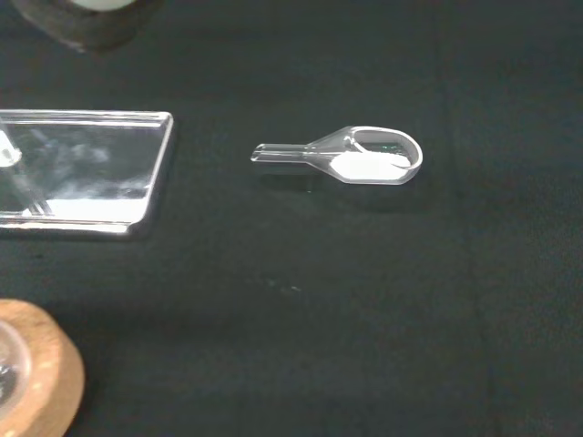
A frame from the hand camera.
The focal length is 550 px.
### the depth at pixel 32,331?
approx. 0.261m

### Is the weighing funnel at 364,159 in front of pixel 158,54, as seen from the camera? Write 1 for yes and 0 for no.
1

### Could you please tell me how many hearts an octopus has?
An octopus has three hearts.

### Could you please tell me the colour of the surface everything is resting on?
Black or very dark grey

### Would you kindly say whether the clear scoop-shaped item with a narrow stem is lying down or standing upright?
Lying down

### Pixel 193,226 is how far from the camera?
approx. 0.339m

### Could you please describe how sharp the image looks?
Slightly soft and grainy

